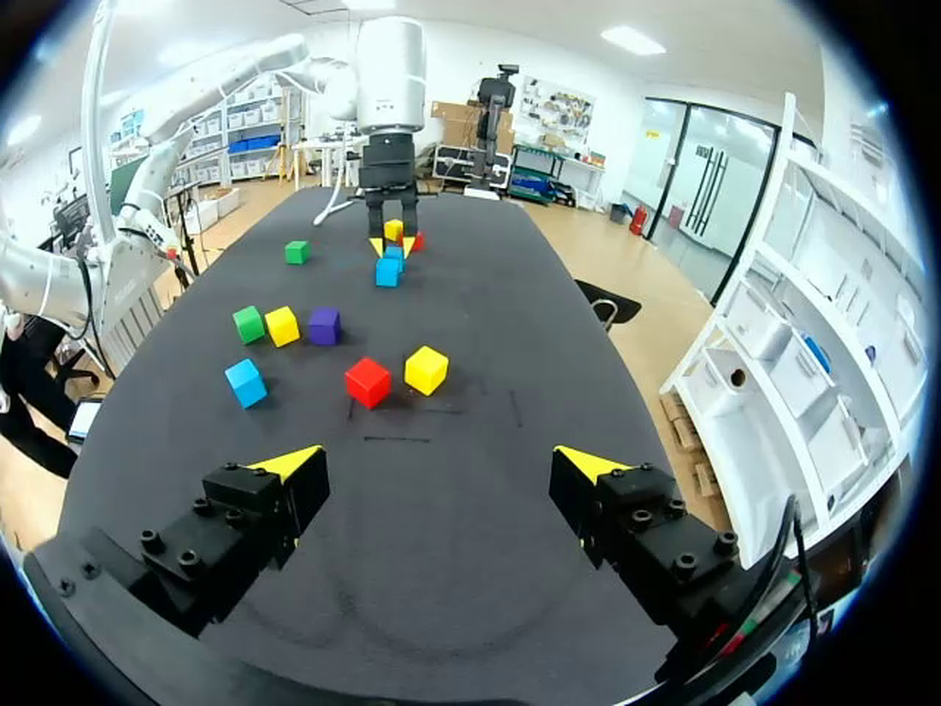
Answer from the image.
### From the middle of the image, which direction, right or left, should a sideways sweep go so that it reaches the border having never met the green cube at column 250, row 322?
right

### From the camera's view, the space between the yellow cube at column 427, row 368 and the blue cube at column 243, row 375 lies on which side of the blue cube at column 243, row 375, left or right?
right

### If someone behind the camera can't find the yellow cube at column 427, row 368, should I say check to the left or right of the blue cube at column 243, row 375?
right

